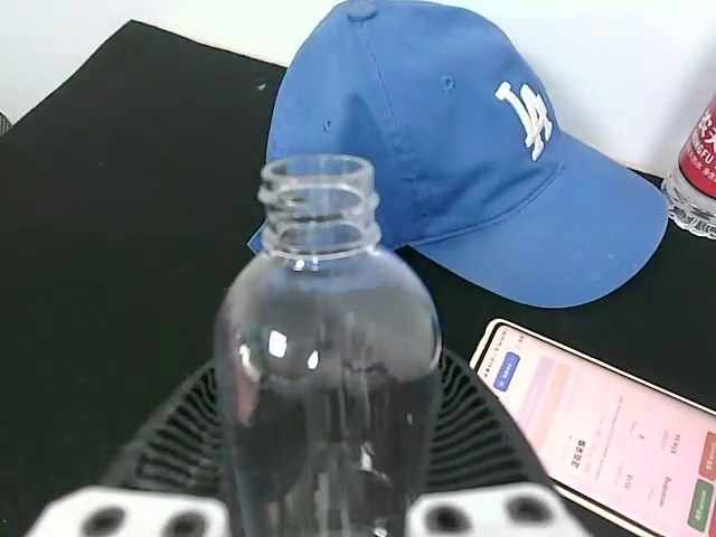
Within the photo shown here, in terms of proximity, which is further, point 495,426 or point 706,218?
point 706,218

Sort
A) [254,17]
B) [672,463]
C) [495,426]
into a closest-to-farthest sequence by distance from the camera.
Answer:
1. [495,426]
2. [672,463]
3. [254,17]

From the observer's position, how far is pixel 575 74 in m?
0.35

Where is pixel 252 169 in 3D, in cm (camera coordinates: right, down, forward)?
(-7.1, -6.7, 36.5)

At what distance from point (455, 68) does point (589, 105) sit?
6.17 inches

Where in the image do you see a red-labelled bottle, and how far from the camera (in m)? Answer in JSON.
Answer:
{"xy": [699, 168], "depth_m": 0.282}

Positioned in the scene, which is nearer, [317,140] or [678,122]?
[317,140]

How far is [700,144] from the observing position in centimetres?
27.8

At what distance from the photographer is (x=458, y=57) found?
25.4 centimetres

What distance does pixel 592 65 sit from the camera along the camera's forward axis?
0.34 metres

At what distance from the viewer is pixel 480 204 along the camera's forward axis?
0.30m

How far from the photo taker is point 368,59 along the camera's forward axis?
0.827 ft

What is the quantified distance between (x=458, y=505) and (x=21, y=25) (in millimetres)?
607

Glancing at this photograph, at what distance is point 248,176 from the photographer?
1.189ft

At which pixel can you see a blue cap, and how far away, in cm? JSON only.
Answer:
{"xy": [459, 157], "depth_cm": 27.2}

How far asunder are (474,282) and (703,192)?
5.39 inches

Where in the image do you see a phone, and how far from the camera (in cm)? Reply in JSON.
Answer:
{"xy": [615, 430], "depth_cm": 25.6}

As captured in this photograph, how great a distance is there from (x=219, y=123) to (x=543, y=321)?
0.891ft

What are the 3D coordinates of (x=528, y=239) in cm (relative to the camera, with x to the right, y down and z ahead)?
(10.3, -1.3, 29.6)

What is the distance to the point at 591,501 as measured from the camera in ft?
0.79

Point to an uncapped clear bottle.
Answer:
(326,358)
